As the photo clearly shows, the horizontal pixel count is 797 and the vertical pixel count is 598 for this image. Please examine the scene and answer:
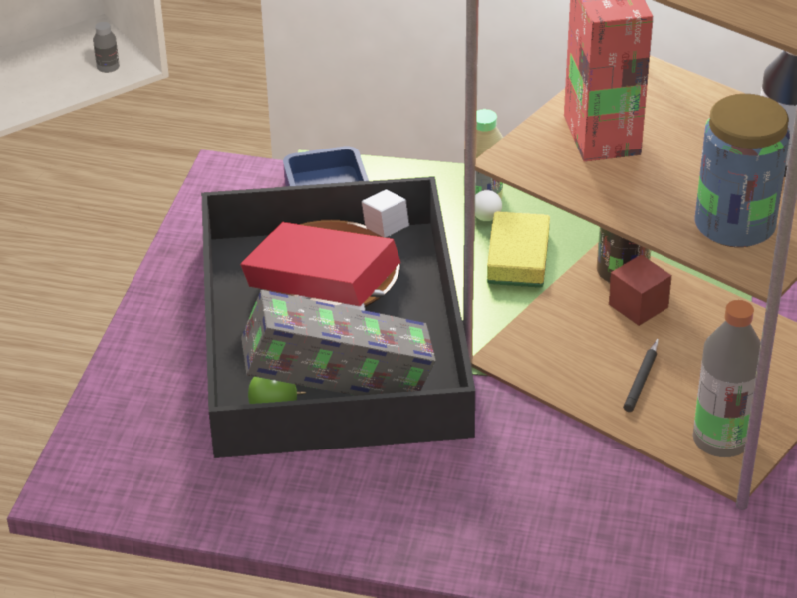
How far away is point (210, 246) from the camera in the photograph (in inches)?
94.25

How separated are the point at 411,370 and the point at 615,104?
1.256 feet

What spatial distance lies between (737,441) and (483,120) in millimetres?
564

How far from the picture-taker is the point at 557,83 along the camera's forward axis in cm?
280.5

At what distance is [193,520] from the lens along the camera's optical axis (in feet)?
6.848

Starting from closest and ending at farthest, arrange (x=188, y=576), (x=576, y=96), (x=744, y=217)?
(x=744, y=217), (x=576, y=96), (x=188, y=576)

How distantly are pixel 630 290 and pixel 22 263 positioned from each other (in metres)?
1.484

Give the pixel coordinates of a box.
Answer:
(607, 76)

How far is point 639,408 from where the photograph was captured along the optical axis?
7.216 ft

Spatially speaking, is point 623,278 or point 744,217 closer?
point 744,217

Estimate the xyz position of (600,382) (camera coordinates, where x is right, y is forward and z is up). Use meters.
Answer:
(0.238, 2.233, -0.098)

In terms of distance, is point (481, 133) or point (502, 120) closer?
point (481, 133)

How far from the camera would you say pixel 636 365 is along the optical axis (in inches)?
88.76

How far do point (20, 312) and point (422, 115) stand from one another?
2.856 feet

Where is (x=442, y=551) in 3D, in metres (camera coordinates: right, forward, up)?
(0.048, 2.048, -0.274)

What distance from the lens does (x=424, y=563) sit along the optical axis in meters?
2.036

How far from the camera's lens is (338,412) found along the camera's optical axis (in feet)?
6.979

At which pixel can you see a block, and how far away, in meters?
(640, 290), 2.277 meters

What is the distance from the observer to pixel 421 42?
281.4 cm
